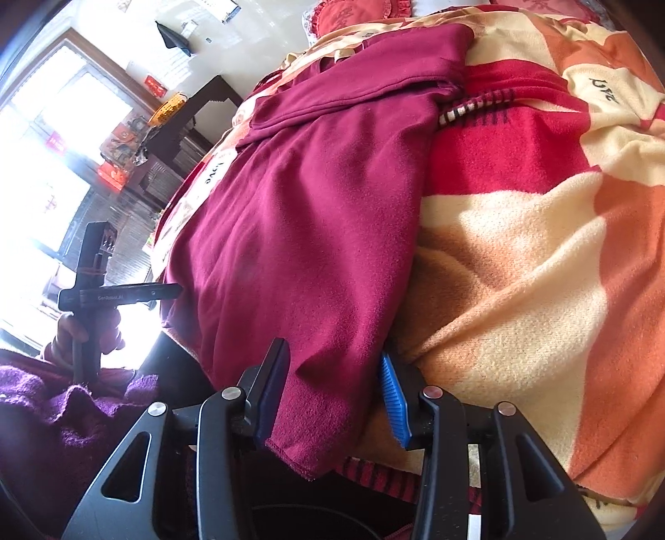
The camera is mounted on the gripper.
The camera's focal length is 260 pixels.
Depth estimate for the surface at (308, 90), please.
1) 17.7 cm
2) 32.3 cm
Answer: 2
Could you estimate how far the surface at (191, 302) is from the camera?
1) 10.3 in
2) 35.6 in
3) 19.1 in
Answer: 1
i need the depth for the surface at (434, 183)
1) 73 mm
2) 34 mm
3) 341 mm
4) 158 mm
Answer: 4
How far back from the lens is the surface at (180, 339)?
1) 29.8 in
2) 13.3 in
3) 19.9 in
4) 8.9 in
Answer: 4
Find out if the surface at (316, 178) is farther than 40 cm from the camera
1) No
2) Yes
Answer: 1
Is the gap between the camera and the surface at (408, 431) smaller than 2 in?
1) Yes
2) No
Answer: 2
